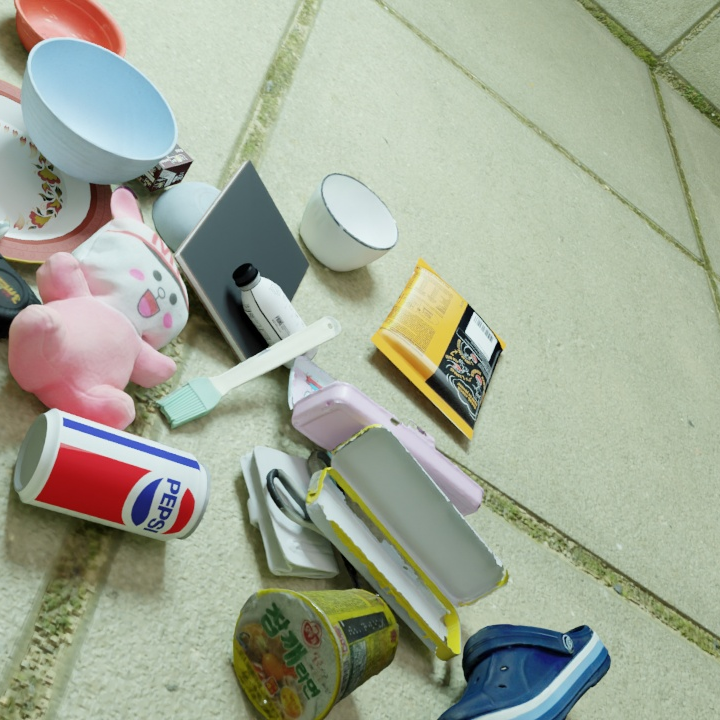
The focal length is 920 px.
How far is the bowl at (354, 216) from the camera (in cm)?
107.9
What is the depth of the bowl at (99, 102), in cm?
85.9
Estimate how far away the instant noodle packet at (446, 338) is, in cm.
109.8
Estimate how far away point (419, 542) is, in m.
0.758
